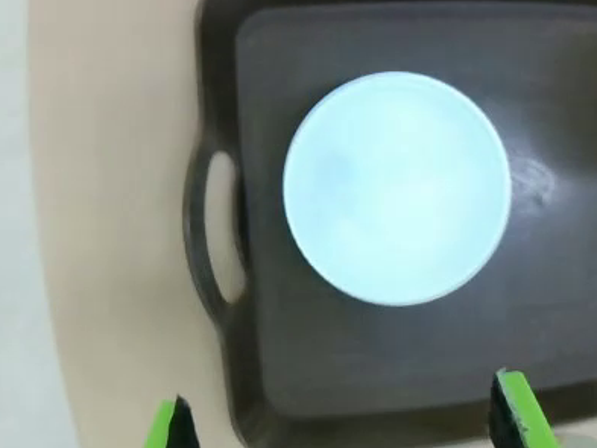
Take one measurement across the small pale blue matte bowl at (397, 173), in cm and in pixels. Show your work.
True size ≈ 13.3 cm
Opposite edges: (396, 72), (396, 304)
Apparent size = 304 - 72 = 232 px
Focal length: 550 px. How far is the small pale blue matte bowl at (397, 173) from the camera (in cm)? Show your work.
Depth = focal length × true size / apparent size = 550 × 13.3 / 232 = 31.5 cm
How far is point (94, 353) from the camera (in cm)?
31.1
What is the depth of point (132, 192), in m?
0.31
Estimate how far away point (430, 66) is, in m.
0.32
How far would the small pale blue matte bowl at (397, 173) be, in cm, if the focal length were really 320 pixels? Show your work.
Depth = focal length × true size / apparent size = 320 × 13.3 / 232 = 18.3 cm
